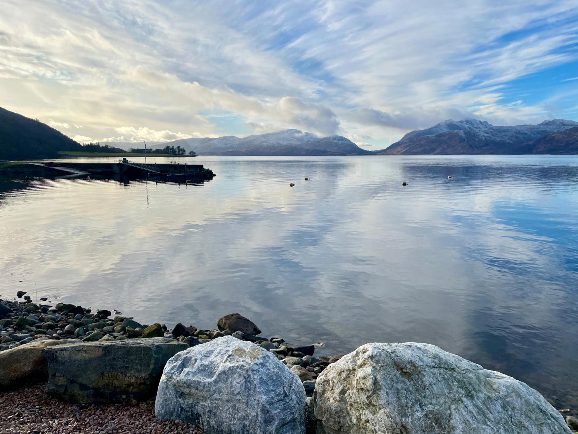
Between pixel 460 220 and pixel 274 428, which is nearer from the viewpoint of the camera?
pixel 274 428

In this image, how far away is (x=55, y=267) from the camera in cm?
2136

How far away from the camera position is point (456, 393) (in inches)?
215

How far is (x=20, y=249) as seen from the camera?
25250 mm

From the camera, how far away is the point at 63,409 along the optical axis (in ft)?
24.1

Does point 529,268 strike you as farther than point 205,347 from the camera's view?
Yes

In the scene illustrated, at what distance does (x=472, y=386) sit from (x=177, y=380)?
193 inches

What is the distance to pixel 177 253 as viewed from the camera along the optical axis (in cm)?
2423

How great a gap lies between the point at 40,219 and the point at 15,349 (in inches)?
1328

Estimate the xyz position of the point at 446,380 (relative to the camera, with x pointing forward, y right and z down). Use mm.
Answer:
(5586, 2402, 2486)

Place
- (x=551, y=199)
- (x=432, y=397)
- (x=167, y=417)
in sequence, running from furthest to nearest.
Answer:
(x=551, y=199), (x=167, y=417), (x=432, y=397)

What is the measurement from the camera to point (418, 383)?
5.55 metres

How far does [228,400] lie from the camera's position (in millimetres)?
6207

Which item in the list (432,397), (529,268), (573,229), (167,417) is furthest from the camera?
(573,229)

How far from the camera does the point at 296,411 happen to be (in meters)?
6.35

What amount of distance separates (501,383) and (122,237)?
1128 inches

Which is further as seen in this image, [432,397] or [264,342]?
[264,342]

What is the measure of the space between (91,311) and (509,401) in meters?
15.9

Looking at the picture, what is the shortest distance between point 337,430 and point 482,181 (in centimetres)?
8243

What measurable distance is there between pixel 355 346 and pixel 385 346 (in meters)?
7.70

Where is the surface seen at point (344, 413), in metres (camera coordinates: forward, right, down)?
(5.93, 0.90, 3.18)

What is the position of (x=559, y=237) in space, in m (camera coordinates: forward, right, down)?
(28.08, 20.75, 1.56)

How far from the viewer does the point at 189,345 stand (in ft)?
37.3
